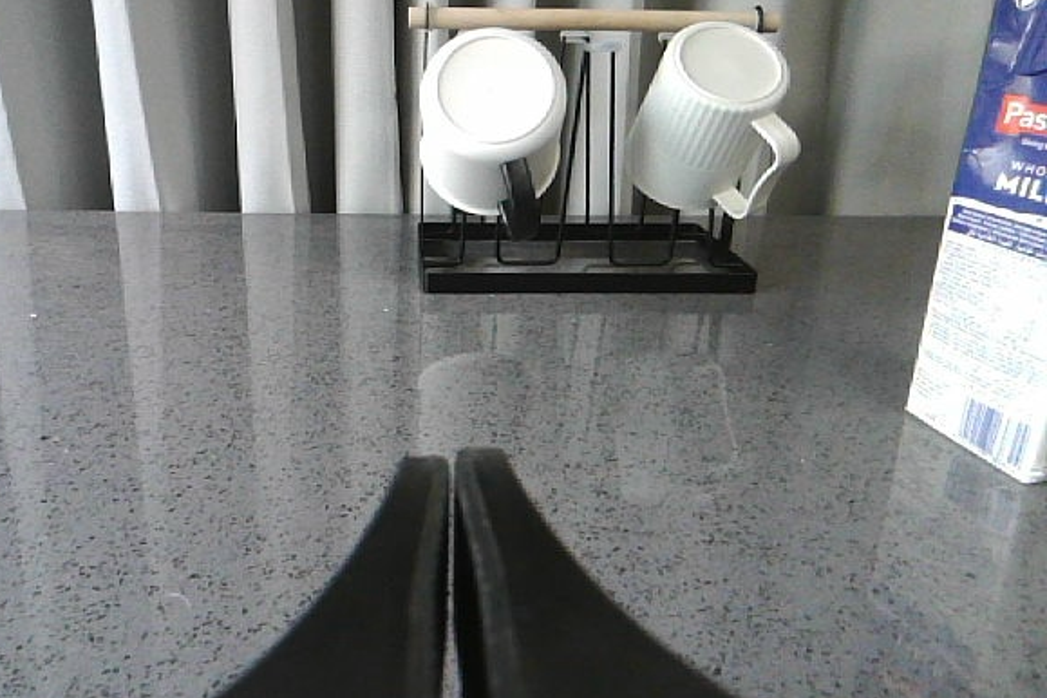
Query: Depth-wise, which is further back, the black rack or the cup near column 707, row 116?
Result: It would be the black rack.
Query: Judging by the image, how wide do you think the cup near column 707, row 116 is? [meters] Round it.
Result: Maybe 0.10 m.
